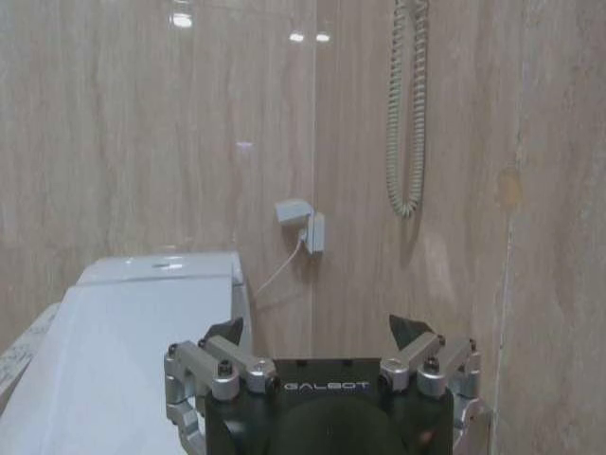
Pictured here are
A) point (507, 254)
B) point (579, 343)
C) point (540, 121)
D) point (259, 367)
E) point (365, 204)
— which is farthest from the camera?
point (365, 204)

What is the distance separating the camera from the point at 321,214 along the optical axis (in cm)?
101.3

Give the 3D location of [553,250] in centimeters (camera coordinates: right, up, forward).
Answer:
(23.7, -1.4, 28.5)

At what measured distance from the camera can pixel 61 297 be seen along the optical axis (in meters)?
0.973

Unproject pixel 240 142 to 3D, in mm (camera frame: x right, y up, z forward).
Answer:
(-223, 228, 1052)

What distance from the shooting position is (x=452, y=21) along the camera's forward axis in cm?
42.0

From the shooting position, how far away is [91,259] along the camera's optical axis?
3.220ft

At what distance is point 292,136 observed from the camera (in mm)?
1098

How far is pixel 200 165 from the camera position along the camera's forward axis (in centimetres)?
102.9

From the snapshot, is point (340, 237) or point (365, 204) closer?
point (365, 204)

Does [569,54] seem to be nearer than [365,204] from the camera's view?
Yes

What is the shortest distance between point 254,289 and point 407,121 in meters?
0.746

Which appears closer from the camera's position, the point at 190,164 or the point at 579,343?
the point at 579,343

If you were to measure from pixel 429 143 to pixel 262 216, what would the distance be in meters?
0.709

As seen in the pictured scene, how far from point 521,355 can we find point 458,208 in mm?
153

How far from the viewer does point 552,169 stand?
286 millimetres

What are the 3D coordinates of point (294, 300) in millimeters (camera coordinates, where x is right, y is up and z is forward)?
(-39, -192, 1129)

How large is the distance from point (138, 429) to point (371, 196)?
0.544 metres

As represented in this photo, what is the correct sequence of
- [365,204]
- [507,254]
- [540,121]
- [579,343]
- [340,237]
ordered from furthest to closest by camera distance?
[340,237] → [365,204] → [507,254] → [540,121] → [579,343]

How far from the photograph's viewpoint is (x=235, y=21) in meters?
1.052

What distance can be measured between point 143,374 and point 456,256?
1.833 feet

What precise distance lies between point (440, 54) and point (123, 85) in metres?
0.953

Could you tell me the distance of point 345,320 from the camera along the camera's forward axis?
2.712ft
